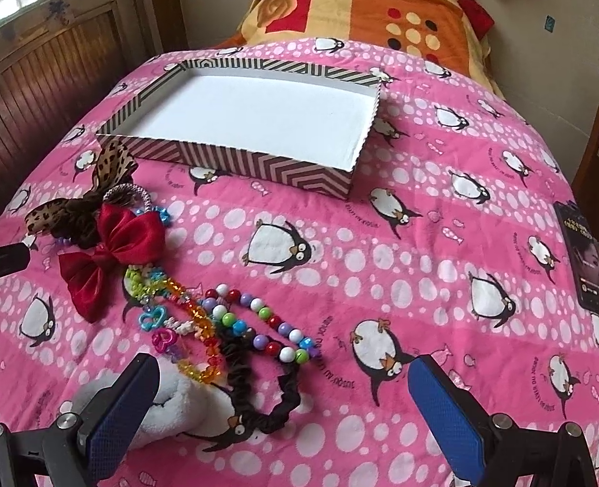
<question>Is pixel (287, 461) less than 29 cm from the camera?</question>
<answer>Yes.</answer>
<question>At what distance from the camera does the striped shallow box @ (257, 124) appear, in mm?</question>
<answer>347</answer>
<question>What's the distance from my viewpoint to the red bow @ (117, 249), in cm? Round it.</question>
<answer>22</answer>
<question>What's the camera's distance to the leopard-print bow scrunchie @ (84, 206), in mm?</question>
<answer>218</answer>
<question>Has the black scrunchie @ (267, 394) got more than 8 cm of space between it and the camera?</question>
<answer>Yes.</answer>
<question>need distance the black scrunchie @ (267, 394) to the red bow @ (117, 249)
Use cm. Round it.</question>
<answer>17</answer>
